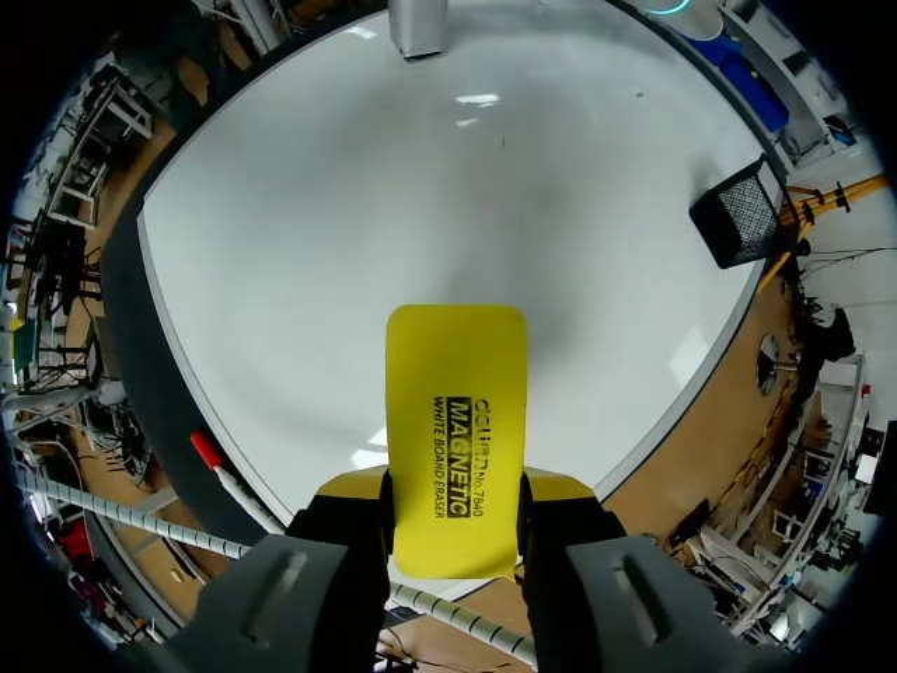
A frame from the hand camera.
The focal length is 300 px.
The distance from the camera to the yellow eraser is 9.4 cm.
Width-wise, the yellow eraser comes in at 4.5 cm.
